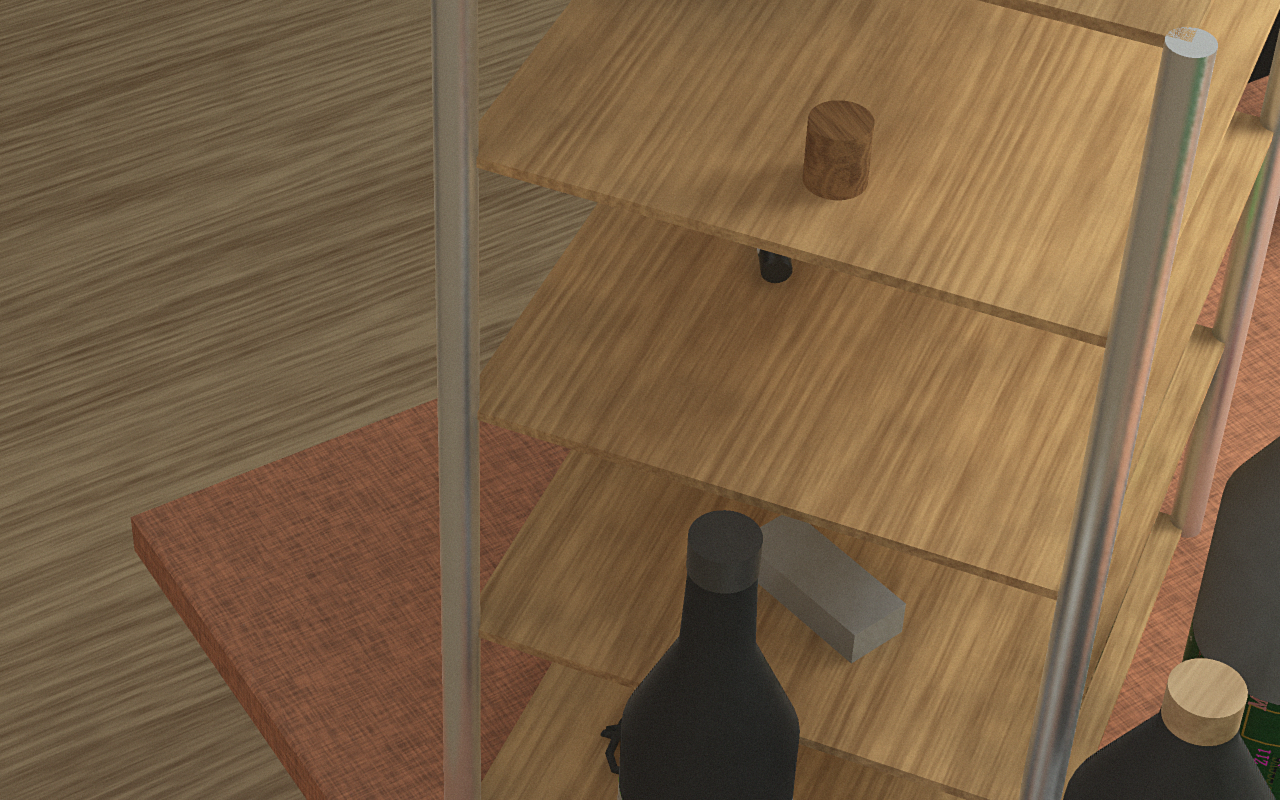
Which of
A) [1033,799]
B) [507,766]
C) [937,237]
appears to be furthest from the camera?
[507,766]

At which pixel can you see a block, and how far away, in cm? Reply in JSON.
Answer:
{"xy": [827, 589], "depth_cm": 132.3}

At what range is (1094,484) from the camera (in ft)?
3.633

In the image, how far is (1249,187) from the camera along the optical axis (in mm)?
1363

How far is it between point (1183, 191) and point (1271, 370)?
0.702 meters

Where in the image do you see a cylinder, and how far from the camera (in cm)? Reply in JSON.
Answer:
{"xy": [838, 150], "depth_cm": 110.9}

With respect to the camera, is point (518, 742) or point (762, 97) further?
point (518, 742)

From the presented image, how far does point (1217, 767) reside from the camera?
109.1 cm

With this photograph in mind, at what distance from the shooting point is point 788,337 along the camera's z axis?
1272mm

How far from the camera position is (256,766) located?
2289 mm

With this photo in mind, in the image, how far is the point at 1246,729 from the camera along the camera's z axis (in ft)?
4.282

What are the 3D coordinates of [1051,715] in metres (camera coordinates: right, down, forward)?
(0.171, 0.131, 1.197)

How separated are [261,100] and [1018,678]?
5.801 ft

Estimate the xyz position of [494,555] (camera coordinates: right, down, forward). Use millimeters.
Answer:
(-78, 84, 1555)

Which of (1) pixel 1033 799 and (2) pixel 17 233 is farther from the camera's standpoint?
(2) pixel 17 233

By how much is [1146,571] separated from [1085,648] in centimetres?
39.8

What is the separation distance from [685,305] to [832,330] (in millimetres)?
67

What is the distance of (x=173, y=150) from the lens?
9.408 feet

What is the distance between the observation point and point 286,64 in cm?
298.0
